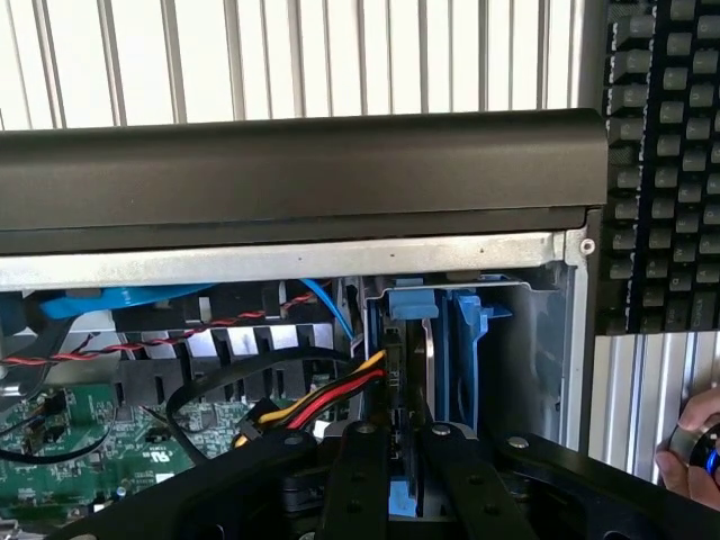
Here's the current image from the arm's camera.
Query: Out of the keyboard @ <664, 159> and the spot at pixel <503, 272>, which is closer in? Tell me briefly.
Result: Going with the spot at pixel <503, 272>.
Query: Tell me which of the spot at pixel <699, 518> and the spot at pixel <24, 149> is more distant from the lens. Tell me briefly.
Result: That's the spot at pixel <24, 149>.
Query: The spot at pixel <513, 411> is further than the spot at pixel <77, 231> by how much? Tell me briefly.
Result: It's 76 mm deeper.
